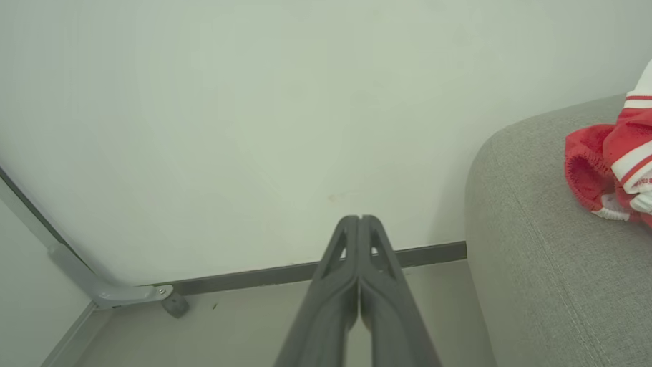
Estimate the distance that separates the spot at pixel (341, 72) and the spot at pixel (174, 72). (in centimetres) Digits only. 27.3
Camera-to-spot at pixel (448, 295) range (centimetres)? Digits only. 65.7
closer one? the spot at pixel (446, 55) / the spot at pixel (174, 72) spot at pixel (446, 55)
Would you say the spot at pixel (248, 140) lies more than 30 centimeters from where the camera is? yes
